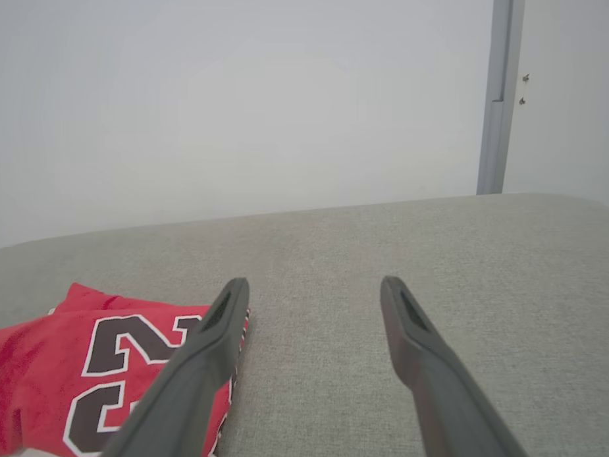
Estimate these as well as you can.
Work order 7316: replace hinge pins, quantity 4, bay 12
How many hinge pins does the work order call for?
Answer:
4 hinge pins
how far away is pixel (330, 72) from the camera in this shot
(Unit: centimetres) Return JSON.
Answer:
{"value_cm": 55.3}
Estimate the true distance between pixel (11, 316) and the post at (498, 93). (Unit: centimetres) Return JSON.
Answer:
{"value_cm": 77.3}
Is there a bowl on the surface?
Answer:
No, there is no bowl on the surface.
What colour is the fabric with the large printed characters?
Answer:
The fabric is red.
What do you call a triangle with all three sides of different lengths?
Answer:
A scalene triangle
How far does the garment at (50, 382) lie from the point of view of this shot, in centimetres? Return JSON.
Answer:
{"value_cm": 20.1}
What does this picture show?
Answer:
Two dark gripper fingers reach over a grey textured surface with a folded piece of printed fabric at the lower left and a pale wall behind.
